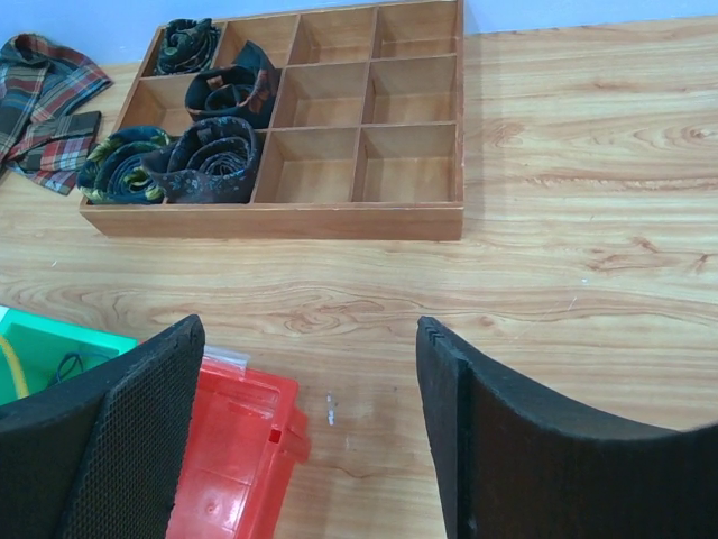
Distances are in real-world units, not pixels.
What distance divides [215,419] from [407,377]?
151mm

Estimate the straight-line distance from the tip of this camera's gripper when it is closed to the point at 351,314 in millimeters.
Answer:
249

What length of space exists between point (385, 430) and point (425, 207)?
6.70 inches

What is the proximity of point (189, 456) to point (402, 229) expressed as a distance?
245mm

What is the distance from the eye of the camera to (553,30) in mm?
514

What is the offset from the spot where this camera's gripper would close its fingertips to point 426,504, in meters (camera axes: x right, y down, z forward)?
(0.060, 0.139, 0.177)

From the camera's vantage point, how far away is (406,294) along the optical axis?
398 millimetres

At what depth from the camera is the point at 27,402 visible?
79 mm

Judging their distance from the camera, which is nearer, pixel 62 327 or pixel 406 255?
pixel 62 327

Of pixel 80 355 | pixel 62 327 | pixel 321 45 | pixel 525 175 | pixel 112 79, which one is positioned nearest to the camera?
pixel 62 327

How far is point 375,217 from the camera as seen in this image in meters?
0.394

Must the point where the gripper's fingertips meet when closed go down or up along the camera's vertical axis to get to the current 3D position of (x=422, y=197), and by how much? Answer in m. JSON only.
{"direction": "up", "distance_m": 0.083}

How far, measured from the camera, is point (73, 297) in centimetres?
44.4

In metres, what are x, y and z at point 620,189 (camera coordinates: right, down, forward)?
(0.220, -0.067, 0.416)

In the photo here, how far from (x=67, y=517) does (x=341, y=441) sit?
11.74 inches

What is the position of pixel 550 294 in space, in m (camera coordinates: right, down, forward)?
(0.147, 0.019, 0.382)

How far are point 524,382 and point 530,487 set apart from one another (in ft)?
0.102

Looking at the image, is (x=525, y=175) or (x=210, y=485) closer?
(x=210, y=485)

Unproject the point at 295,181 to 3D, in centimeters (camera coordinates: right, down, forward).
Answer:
(-6.1, -8.5, 46.4)

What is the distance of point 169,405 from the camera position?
11.3 centimetres

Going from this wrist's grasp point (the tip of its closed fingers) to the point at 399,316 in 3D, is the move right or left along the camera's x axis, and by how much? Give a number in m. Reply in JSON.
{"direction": "right", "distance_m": 0.047}

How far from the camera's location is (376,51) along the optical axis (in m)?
0.491

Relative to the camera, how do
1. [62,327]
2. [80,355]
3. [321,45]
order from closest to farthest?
1. [62,327]
2. [80,355]
3. [321,45]

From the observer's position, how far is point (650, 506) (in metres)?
0.048

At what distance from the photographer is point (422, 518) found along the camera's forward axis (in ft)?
1.057

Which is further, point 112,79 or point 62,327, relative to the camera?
point 112,79

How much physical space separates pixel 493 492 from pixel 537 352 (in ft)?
0.991
